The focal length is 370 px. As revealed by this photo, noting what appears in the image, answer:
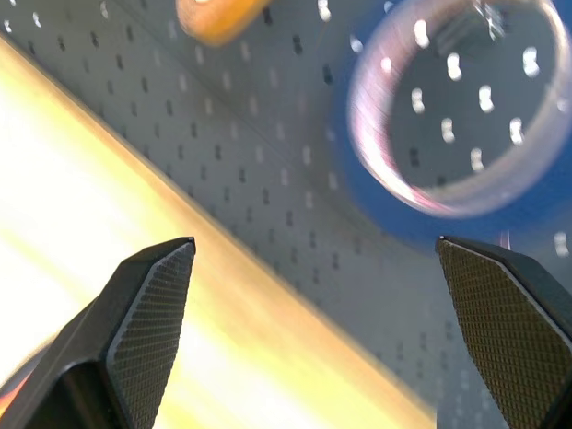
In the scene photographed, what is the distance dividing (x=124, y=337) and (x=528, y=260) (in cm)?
8.0

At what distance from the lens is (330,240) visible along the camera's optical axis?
0.236m

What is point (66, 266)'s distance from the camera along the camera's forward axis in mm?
209

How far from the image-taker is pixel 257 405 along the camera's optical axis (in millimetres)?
232

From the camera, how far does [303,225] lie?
0.775 feet

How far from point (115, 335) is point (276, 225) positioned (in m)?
0.186

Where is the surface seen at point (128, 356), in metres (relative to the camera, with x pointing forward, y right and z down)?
(0.061, -0.027, 0.024)

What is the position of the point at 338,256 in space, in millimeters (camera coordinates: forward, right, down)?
(242, 35, 28)

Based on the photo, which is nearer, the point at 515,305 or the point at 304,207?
the point at 515,305

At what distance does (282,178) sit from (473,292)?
0.488ft

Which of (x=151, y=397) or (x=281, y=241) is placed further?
(x=281, y=241)

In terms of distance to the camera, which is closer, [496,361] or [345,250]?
[496,361]

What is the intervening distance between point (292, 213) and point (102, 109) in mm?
147

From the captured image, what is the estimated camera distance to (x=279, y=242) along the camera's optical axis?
25.1 cm

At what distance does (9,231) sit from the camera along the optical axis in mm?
203

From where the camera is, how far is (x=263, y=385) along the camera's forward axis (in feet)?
0.784

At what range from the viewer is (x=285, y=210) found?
0.234 metres

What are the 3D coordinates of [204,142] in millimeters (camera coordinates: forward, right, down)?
(228, -51, -45)

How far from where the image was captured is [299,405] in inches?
9.63

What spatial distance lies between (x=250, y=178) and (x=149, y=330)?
0.166 meters

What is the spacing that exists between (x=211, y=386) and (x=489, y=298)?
19.2cm
